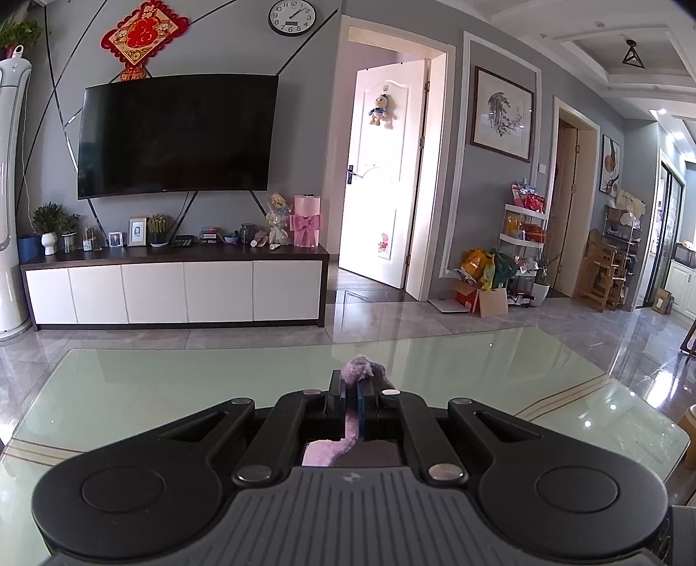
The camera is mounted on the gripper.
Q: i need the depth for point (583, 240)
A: 286.1 centimetres
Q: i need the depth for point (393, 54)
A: 234.9 centimetres
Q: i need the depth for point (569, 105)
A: 219.6 centimetres
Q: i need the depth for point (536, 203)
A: 231.5 centimetres
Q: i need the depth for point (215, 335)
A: 171.1 centimetres
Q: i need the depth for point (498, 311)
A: 239.3 centimetres
